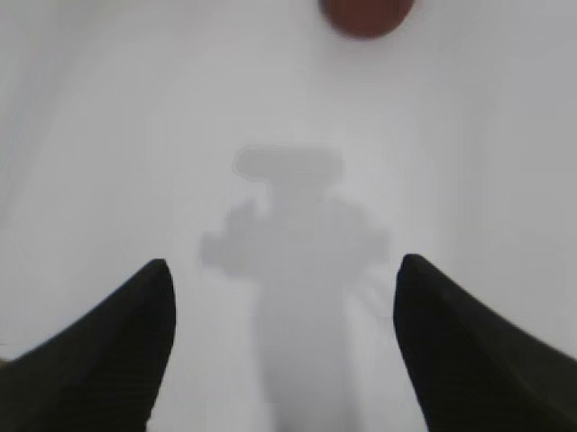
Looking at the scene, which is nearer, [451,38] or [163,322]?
[163,322]

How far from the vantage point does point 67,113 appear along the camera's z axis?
405 millimetres

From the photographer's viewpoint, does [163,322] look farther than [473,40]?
No

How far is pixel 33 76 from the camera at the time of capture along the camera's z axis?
1.371 ft

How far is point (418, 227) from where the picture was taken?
0.342m

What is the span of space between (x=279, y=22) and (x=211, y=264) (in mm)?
233

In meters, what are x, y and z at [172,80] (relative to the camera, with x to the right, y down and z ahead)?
(-0.107, -0.108, 0.403)

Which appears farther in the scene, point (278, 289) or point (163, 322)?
point (278, 289)

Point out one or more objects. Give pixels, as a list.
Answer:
- brown mug (365, 14)

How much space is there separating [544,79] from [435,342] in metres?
0.382

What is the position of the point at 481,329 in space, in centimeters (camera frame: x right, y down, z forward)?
(3.5, 2.4, 8.2)

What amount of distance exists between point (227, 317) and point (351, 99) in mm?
209

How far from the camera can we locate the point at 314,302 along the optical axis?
33.9 cm

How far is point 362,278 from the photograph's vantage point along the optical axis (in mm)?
340

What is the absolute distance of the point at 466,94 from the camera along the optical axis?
1.267 ft

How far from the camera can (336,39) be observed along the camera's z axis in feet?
1.366

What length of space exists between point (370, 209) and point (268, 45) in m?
0.181

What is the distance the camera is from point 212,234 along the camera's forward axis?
361 mm
